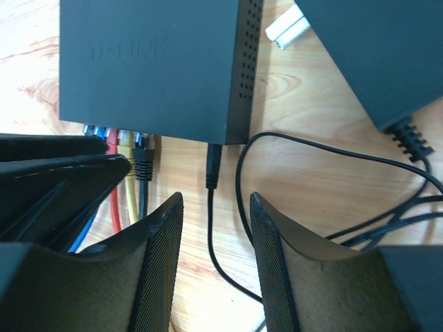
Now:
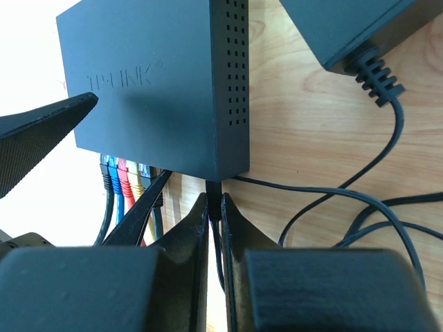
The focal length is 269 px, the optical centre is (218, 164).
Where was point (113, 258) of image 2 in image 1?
on the gripper
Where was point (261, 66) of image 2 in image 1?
[294, 115]
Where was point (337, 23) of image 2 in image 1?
[392, 96]
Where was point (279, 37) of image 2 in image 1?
[313, 93]
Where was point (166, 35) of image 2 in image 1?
[211, 79]
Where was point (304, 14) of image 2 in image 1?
[363, 85]
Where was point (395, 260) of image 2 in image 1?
on the gripper
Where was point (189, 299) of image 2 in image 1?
on the gripper
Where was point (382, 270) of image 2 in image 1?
on the gripper
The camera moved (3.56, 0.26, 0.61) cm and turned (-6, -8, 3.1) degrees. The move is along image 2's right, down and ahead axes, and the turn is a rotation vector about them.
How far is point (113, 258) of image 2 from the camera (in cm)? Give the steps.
Same point in image 1: it moves with the camera, so can't triangulate
Depth: about 3.3 cm
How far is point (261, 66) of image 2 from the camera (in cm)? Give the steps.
Same point in image 1: (294, 115)
Lens distortion: small
With the camera's turn undone = (294, 115) rotated by (6, 8, -3.1) degrees = (335, 76)
Parallax in x = 335 - 261 = 74 px
Pixels from centre = 335 - 218 = 117 px
Depth = (focal length * move right - pixels from centre * move ahead) / parallax = (269 * 3.56 - 117 * 0.61) / 74 = (957.64 - 71.37) / 74 = 886.27 / 74 = 12.0 cm
